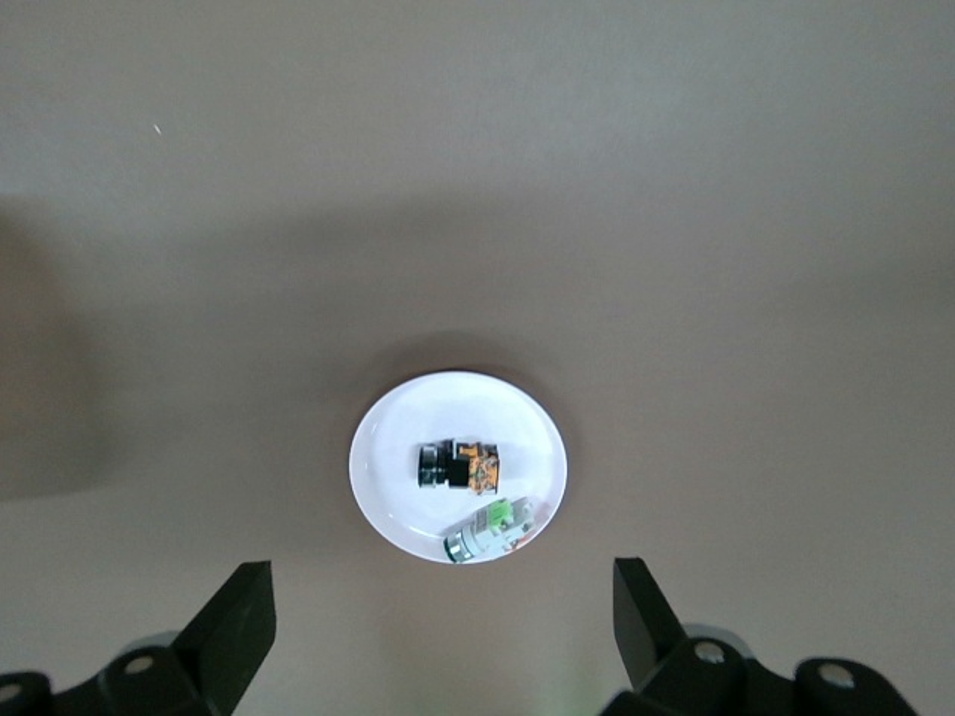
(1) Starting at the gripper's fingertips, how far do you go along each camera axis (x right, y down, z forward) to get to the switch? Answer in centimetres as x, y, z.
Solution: (1.8, 8.5, 32.3)
